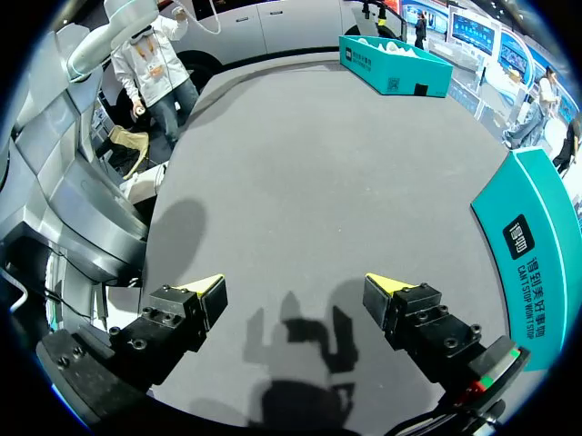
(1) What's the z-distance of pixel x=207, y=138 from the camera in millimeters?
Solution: About 439 millimeters.
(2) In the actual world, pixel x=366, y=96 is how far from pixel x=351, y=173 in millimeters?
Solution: About 318 millimeters.
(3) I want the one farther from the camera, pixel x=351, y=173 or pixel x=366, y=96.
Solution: Pixel x=366, y=96.
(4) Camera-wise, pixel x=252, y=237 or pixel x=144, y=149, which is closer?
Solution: Pixel x=252, y=237.
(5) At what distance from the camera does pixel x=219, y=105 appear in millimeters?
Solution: About 541 millimeters.
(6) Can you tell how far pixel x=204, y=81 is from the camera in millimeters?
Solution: About 1881 millimeters.
